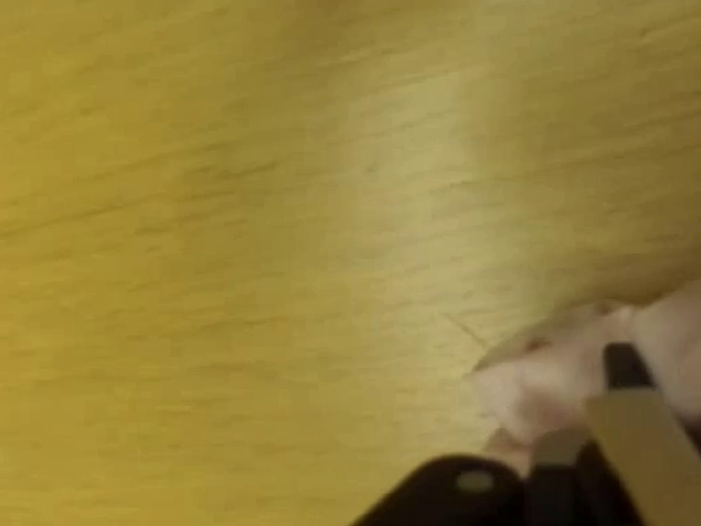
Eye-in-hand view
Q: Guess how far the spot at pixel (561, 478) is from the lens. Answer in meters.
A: 0.117 meters
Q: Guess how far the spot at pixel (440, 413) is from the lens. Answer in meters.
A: 0.215 meters
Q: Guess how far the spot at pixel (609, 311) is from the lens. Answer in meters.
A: 0.168 meters
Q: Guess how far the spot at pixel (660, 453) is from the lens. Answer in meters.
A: 0.109 meters
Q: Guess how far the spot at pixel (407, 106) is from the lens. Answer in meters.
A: 0.203 meters
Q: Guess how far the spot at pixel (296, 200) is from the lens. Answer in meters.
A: 0.228 meters
